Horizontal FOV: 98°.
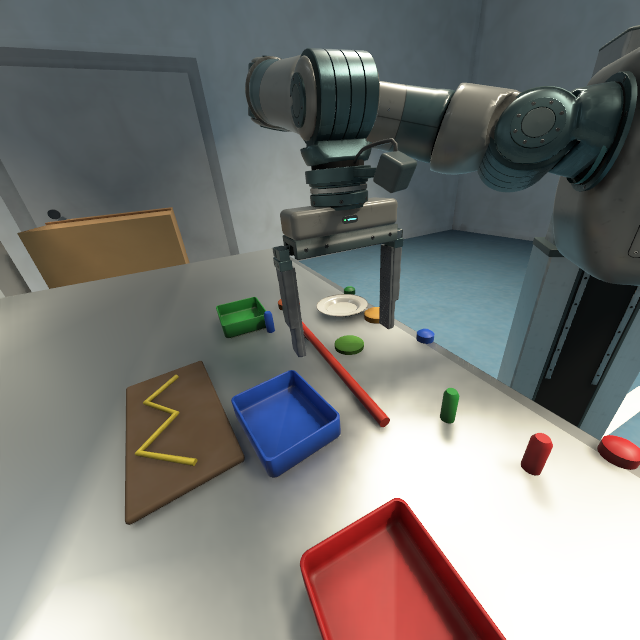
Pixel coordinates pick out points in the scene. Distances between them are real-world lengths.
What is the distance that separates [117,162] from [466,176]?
501.0 centimetres

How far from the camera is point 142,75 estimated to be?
259.1cm

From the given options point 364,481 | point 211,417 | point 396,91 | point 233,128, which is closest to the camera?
point 364,481

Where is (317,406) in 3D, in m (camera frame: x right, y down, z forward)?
(-0.003, 0.107, 0.341)

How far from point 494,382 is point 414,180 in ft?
16.133

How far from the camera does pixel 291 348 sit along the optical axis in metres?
0.478

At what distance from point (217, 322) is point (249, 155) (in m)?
3.481

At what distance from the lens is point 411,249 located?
13.778 ft

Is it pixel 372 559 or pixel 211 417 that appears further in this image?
pixel 211 417

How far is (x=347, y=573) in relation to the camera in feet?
0.655

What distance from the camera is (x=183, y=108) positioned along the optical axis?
2.805 metres

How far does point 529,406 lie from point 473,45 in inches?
231.37

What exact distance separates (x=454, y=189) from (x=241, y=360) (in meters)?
5.639

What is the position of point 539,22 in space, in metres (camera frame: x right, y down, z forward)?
(2.672, -3.622, 3.346)

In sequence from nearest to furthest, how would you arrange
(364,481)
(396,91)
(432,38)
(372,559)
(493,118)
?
(372,559)
(364,481)
(493,118)
(396,91)
(432,38)

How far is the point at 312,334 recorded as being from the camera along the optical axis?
0.487 m

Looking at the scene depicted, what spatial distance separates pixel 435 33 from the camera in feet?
12.224

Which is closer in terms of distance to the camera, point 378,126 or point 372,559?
point 372,559

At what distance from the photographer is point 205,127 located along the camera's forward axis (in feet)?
9.748

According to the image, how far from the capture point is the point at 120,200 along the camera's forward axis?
2.876 m

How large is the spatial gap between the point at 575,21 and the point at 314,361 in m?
5.173

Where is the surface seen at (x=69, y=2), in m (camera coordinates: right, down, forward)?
(-2.147, -2.721, 2.356)

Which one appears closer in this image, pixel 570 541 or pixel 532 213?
pixel 570 541
